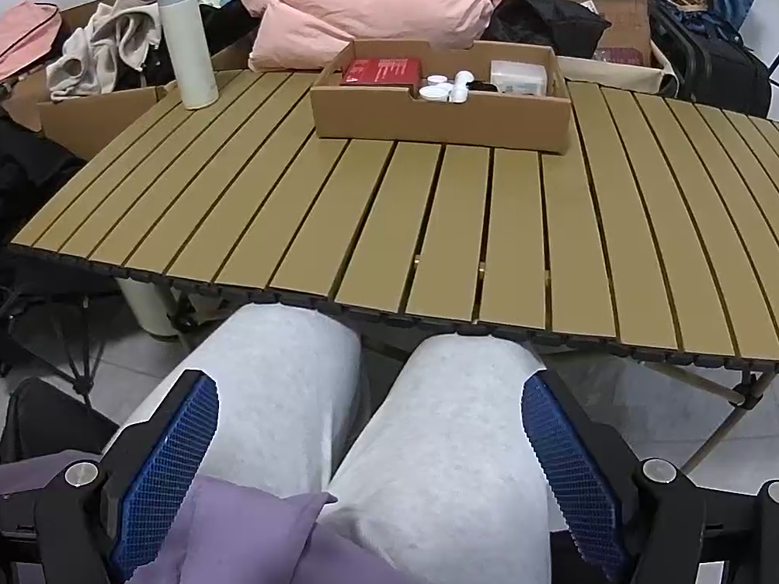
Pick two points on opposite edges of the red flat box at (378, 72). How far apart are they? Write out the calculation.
True size ≈ 10.7 cm
Opposite edges: (343, 72), (420, 72)
Size in pixels = 420 - 343 = 77 px
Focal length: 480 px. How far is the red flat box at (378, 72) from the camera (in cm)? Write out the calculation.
Distance from the camera = focal length * true size / size in pixels = 480 * 10.7 / 77 = 66.7 cm
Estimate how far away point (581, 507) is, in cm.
7.6
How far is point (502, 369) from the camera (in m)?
0.32
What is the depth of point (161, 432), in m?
0.08
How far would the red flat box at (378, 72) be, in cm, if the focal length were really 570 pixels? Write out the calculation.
Distance from the camera = focal length * true size / size in pixels = 570 * 10.7 / 77 = 79.2 cm
